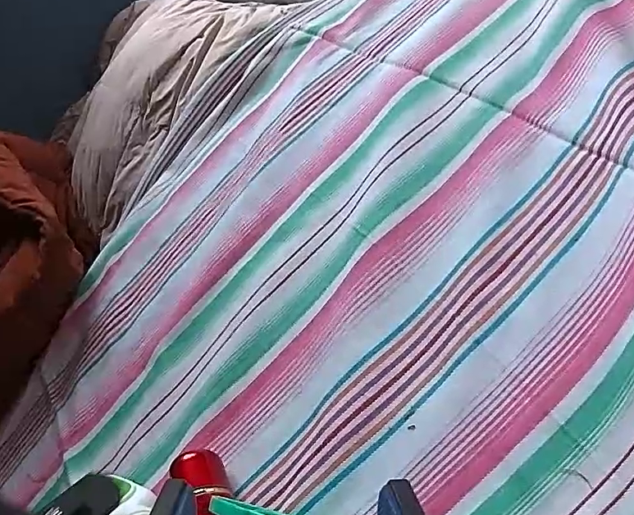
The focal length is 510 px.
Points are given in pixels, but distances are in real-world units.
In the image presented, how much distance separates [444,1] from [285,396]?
0.284 meters

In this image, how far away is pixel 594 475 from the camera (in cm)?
13.6

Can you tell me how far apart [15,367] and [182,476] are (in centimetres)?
22.9

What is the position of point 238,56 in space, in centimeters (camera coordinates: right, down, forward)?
(-6.5, -17.8, 41.2)

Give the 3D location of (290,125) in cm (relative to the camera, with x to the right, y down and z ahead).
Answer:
(-1.6, -8.7, 32.2)

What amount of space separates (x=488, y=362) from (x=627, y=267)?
67 mm

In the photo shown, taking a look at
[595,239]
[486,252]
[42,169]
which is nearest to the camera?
[595,239]

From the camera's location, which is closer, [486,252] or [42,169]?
[486,252]

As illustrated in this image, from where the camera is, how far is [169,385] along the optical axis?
26.4 centimetres

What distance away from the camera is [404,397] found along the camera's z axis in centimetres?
19.0

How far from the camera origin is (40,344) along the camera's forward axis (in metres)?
0.348

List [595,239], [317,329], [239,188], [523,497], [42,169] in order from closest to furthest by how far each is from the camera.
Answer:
[523,497] → [595,239] → [317,329] → [239,188] → [42,169]

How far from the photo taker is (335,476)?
0.610 feet

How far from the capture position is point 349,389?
204mm

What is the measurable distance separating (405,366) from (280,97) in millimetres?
227

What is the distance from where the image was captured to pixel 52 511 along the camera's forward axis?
0.481ft

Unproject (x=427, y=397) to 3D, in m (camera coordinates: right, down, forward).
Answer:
(0.043, 0.052, 0.185)

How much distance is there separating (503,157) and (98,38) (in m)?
0.751

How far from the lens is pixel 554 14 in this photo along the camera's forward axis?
0.256 meters

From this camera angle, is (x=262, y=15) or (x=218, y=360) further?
(x=262, y=15)

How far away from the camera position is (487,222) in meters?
0.211

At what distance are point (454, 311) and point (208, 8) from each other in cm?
46.6
